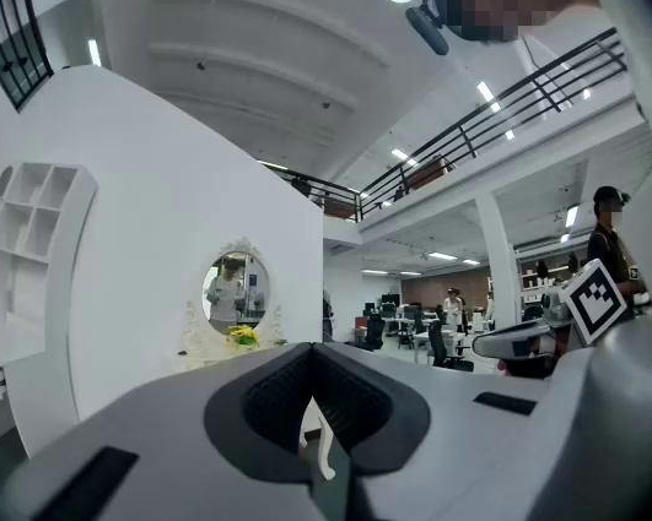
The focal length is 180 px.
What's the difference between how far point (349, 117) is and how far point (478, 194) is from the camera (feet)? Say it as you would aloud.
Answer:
eight feet
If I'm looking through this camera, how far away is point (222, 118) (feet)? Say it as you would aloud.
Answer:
thirteen feet
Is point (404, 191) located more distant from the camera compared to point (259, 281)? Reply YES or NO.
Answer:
YES
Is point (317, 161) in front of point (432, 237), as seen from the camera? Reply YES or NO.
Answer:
NO
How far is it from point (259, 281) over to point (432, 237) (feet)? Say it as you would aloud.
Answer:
fourteen feet
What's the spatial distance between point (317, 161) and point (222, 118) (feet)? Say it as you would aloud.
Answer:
eleven feet
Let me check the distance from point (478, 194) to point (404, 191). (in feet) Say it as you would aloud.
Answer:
five feet
